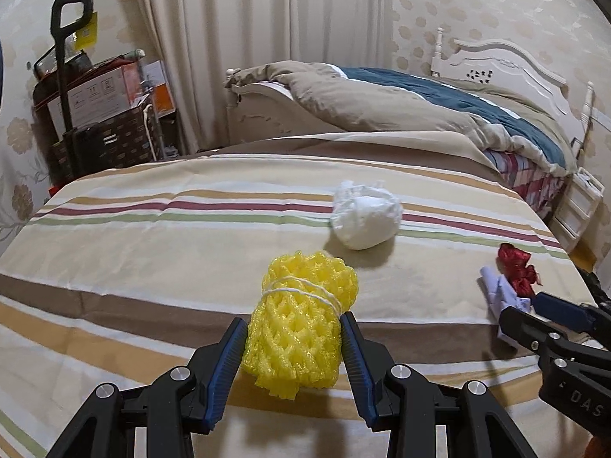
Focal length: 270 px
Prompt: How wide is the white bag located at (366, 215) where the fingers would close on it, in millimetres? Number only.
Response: 53

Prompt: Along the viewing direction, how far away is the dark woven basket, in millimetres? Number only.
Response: 753

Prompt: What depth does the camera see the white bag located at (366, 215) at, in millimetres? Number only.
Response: 180

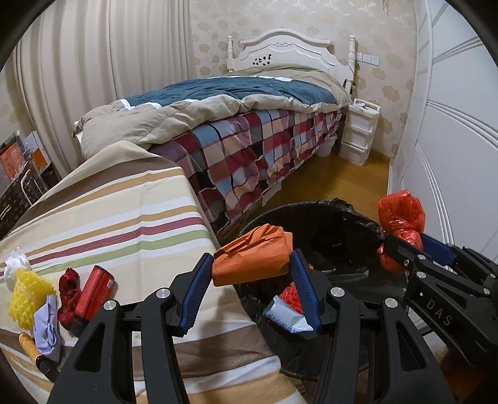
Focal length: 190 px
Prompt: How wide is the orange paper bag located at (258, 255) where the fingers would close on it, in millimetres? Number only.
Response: 29

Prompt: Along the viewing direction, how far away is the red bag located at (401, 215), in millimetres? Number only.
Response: 128

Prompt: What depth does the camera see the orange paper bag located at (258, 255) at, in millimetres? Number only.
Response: 109

